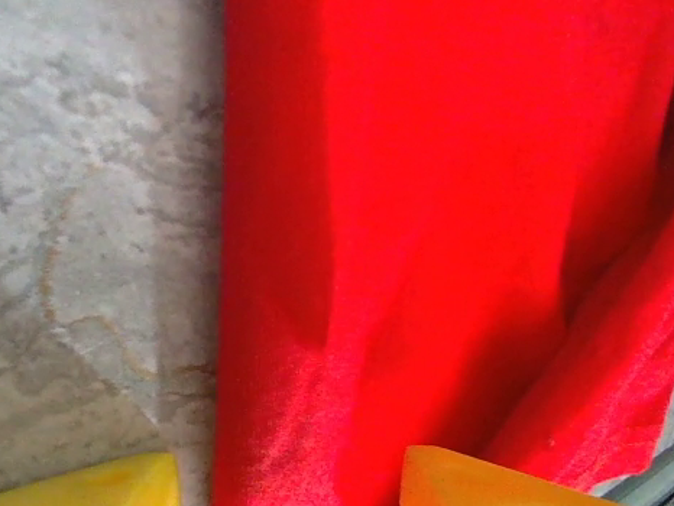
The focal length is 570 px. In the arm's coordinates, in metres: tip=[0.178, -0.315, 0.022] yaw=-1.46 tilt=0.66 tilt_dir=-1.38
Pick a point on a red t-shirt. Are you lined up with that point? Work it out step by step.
Red t-shirt: pixel (459, 175)
Going straight down, the gripper lands at: (275, 468)
Error right in the picture: about 0.043 m
Error up in the picture: about 0.044 m
Picture right, in the arm's axes = (cos(yaw), sin(yaw)) = (cos(-1.46), sin(-1.46)) = (0.111, -0.994)
Picture up, in the arm's axes = (-sin(yaw), cos(yaw)) = (0.994, 0.111)
Move = error right * picture right + error up * picture up = 0.043 * (0.111, -0.994) + 0.044 * (0.994, 0.111) = (0.049, -0.038) m
Target = tip + move = (0.178, -0.315) + (0.049, -0.038) = (0.227, -0.353) m
Distance to move = sqrt(0.049^2 + (-0.038)^2) = 0.062 m
Lined up (within 0.02 m)? 0.062 >= 0.02, so no
